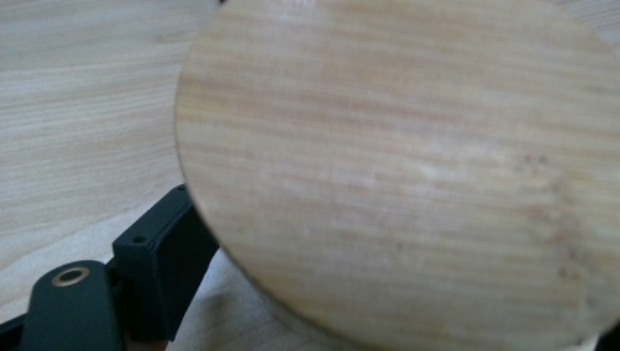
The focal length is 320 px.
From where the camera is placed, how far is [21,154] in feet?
0.438

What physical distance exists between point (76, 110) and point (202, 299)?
4.18 inches

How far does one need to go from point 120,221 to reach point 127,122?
0.156 ft

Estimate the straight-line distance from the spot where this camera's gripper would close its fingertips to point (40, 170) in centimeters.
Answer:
12.3

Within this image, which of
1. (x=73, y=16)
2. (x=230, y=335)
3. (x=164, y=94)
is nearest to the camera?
(x=230, y=335)

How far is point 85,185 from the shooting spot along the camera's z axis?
0.422 feet

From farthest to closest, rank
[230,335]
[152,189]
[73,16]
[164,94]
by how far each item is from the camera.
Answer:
[73,16] → [164,94] → [152,189] → [230,335]

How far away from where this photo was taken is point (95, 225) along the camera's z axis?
0.122 metres

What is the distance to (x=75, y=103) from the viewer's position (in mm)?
146

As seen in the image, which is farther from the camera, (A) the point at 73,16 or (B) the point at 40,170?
(A) the point at 73,16

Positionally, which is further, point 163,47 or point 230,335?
point 163,47

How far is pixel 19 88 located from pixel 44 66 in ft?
0.051

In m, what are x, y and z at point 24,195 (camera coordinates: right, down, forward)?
(-0.114, 0.008, 0.126)

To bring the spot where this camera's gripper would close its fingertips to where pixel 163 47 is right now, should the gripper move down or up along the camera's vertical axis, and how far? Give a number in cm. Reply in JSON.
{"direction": "up", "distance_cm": 7.4}

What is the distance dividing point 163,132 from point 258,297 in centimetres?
8.4

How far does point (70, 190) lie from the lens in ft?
0.418

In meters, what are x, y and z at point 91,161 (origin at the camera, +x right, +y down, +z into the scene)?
(-0.093, -0.006, 0.133)

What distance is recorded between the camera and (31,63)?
0.155 m

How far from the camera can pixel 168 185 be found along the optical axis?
130mm

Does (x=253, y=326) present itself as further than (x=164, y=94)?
No

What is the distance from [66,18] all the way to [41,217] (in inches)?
4.54

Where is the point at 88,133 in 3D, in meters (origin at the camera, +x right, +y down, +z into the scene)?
(-0.098, -0.019, 0.139)

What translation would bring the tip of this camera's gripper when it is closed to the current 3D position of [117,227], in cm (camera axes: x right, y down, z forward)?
(-8.4, 1.2, 0.8)

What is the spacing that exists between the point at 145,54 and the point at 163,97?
3.1 cm

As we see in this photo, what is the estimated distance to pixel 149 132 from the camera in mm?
141

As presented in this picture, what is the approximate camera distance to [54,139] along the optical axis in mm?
137
